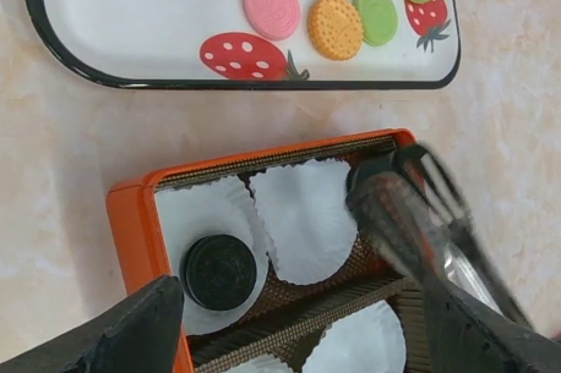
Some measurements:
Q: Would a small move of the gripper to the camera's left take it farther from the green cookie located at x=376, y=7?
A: yes
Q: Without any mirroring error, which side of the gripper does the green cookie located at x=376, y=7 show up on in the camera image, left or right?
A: right
